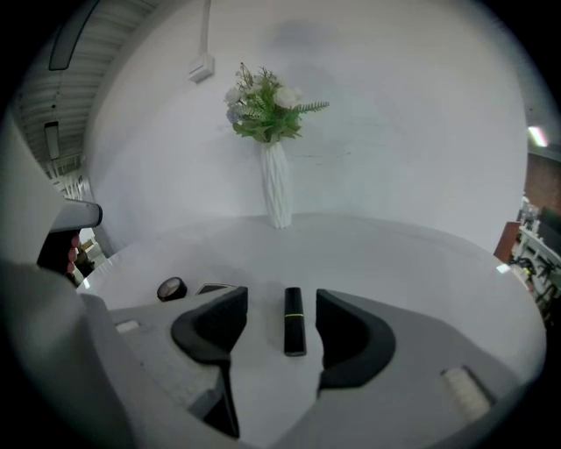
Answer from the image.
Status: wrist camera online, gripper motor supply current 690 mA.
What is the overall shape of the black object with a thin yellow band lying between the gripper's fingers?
A slim, straight-sided bar
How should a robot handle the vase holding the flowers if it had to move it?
Grip it gently around its body and keep it upright so it doesn't tip over.
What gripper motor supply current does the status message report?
690 mA
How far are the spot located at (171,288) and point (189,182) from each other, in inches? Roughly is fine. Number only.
18
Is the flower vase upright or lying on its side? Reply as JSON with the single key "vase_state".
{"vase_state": "upright"}
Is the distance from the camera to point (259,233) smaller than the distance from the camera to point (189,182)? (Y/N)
Y
